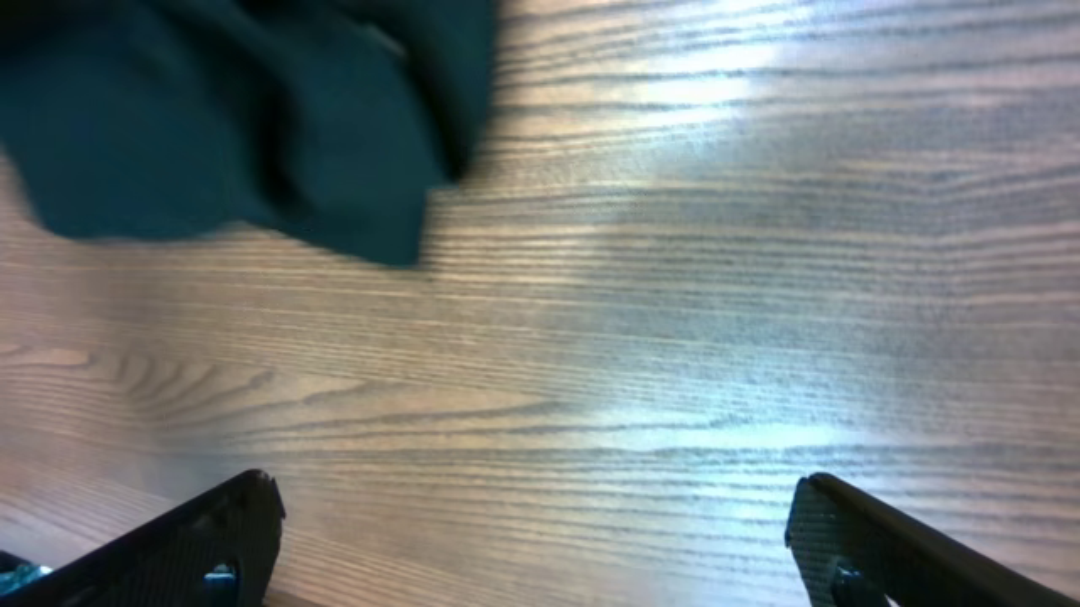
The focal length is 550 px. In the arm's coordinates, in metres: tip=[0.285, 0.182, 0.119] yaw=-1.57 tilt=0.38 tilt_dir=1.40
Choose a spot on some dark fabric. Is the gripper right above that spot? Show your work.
Dark fabric: pixel (282, 115)
Where the gripper would land: (662, 281)
Offset right in the image ≈ -0.162 m
Offset up in the image ≈ 0.058 m
Image right, in the arm's axes = (cos(yaw), sin(yaw)) = (cos(-1.57), sin(-1.57)) = (0.001, -1.000)
Image up, in the arm's axes = (-sin(yaw), cos(yaw)) = (1.000, 0.001)
Move = offset right × image right + offset up × image up = -0.162 × (0.001, -1.000) + 0.058 × (1.000, 0.001) = (0.058, 0.162) m
Goal = tip + move = (0.285, 0.182) + (0.058, 0.162) = (0.343, 0.344) m
Distance to move = √(0.058² + 0.162²) = 0.172 m
Lined up (within 0.02 m)? 0.172 ≥ 0.02, so no
